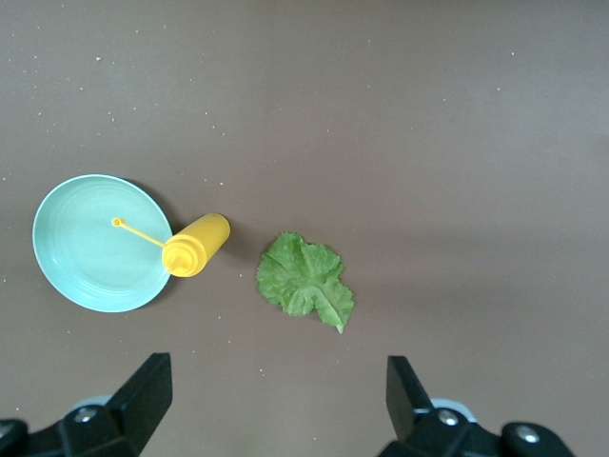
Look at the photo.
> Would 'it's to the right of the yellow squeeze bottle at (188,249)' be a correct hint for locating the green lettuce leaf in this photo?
yes
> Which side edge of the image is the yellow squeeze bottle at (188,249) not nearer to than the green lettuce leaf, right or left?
right
